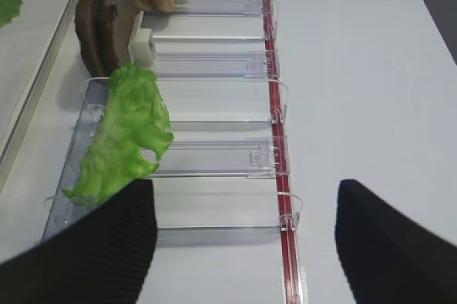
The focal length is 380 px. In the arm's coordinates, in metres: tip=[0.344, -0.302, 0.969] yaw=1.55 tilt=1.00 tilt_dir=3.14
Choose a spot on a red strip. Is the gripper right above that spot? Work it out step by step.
Red strip: pixel (281, 179)
Where the gripper would land: (250, 302)
Error right in the image ≈ 0.026 m
Error up in the image ≈ 0.095 m
Image right, in the arm's axes = (cos(yaw), sin(yaw)) = (cos(1.55), sin(1.55)) = (0.021, 1.000)
Image up, in the arm's axes = (-sin(yaw), cos(yaw)) = (-1.000, 0.021)
Move = error right × image right + error up × image up = 0.026 × (0.021, 1.000) + 0.095 × (-1.000, 0.021) = (-0.094, 0.028) m
Target = tip + move = (0.344, -0.302) + (-0.094, 0.028) = (0.250, -0.274) m
Length of the move = √((-0.094)² + 0.028²) = 0.098 m
Lined up (within 0.02 m)? 0.098 ≥ 0.02, so no
